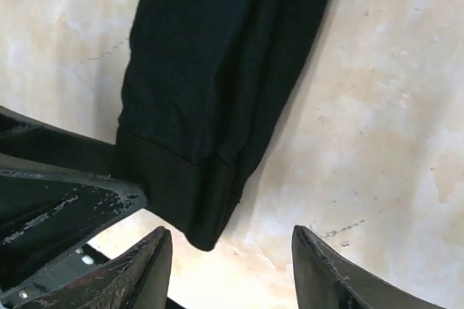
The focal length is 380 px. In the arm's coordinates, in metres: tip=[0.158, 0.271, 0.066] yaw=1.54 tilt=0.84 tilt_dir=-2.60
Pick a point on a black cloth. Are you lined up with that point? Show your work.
Black cloth: at (227, 23)
Where the gripper would land if it went straight down: (289, 203)
Gap right in the image ≈ -0.020 m
Gap up in the image ≈ 0.085 m
Image right, in the arm's axes = (cos(yaw), sin(yaw)) = (cos(1.54), sin(1.54)) = (0.031, 1.000)
Image up, in the arm's axes = (-sin(yaw), cos(yaw)) = (-1.000, 0.031)
Move = gap right × image right + gap up × image up = -0.020 × (0.031, 1.000) + 0.085 × (-1.000, 0.031) = (-0.086, -0.017) m
Goal = tip + move = (0.158, 0.271) + (-0.086, -0.017) = (0.072, 0.254) m
Distance to move = √((-0.086)² + (-0.017)²) = 0.088 m
Lined up (within 0.02 m)? 0.088 ≥ 0.02, so no
